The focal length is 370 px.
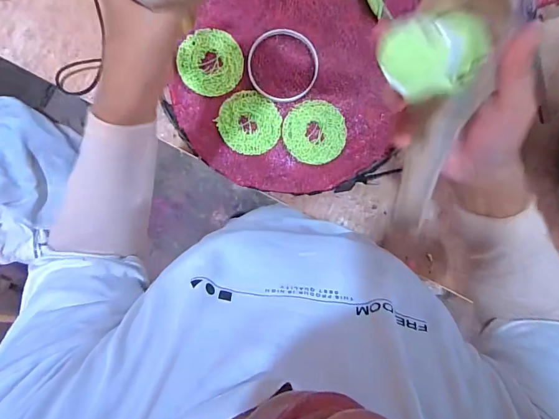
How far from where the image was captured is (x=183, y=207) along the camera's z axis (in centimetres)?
141.6

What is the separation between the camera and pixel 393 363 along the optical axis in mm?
244

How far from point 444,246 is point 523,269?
163 mm

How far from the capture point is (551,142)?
49.1 centimetres

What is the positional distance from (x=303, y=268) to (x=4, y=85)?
53.16 inches

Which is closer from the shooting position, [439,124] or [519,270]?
[439,124]

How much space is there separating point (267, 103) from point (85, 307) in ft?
1.019

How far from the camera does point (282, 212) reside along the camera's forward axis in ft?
1.572

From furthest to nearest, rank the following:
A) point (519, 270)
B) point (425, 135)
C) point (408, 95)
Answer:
point (519, 270) > point (425, 135) > point (408, 95)

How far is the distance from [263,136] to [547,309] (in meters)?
0.348

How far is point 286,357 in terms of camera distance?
0.251m

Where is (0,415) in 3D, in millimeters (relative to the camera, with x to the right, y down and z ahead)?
(-159, 118, 211)

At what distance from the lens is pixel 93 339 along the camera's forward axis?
0.851 feet

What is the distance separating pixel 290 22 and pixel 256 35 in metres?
0.049

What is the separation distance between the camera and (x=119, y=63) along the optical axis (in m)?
0.267

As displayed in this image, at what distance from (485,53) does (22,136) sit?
1192 millimetres

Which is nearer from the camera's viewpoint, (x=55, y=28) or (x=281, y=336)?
(x=281, y=336)

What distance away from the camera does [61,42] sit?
469 millimetres

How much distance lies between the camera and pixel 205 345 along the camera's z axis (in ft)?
0.842

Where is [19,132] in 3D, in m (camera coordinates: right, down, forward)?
(-0.734, -0.217, 1.043)

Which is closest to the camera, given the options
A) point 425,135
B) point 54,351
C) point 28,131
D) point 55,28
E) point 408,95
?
point 408,95

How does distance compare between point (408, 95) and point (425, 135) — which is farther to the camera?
point (425, 135)

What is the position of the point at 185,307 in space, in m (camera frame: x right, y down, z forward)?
(-0.072, 0.075, 0.281)
